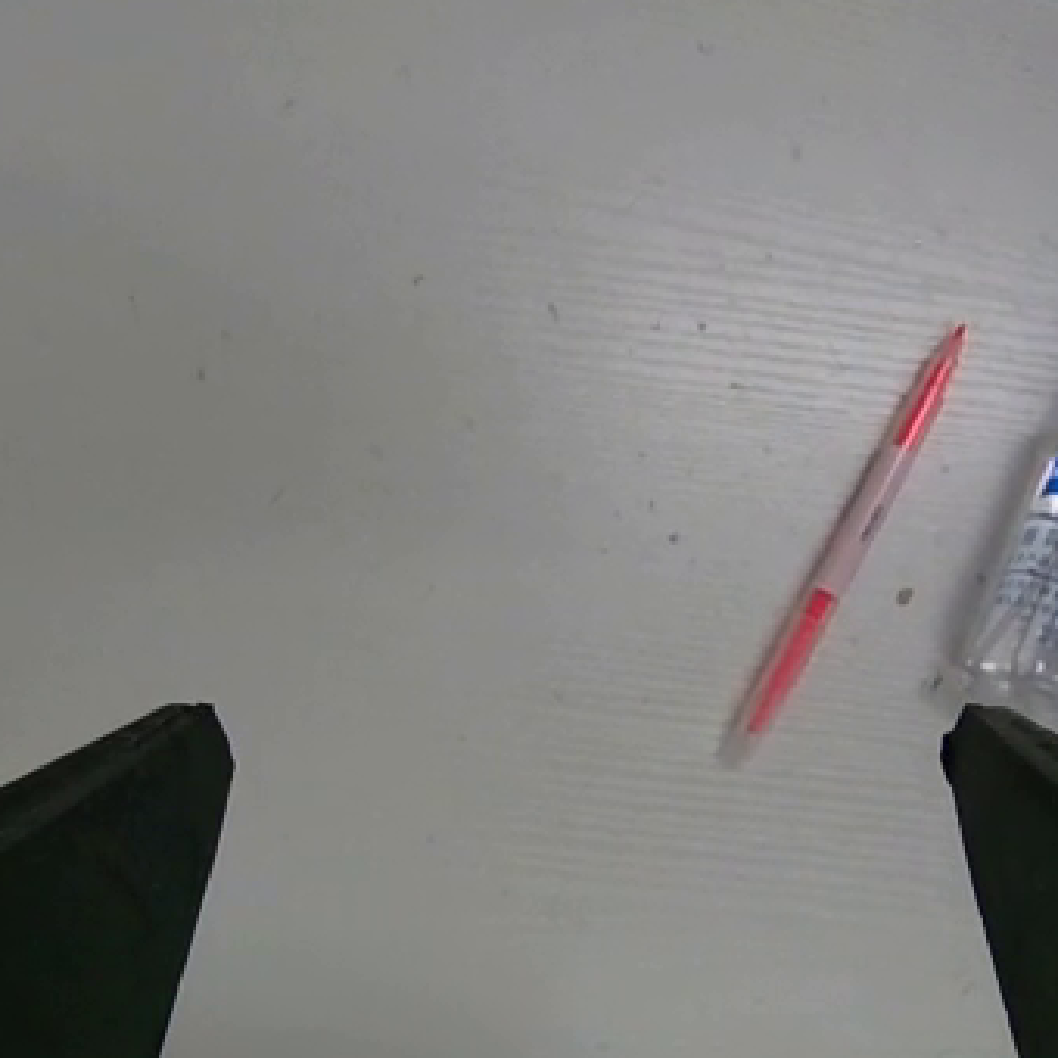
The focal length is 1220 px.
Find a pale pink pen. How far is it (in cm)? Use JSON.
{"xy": [891, 465], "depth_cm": 35.3}
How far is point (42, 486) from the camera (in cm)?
32.1
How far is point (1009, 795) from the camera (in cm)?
13.0
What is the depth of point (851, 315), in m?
0.360
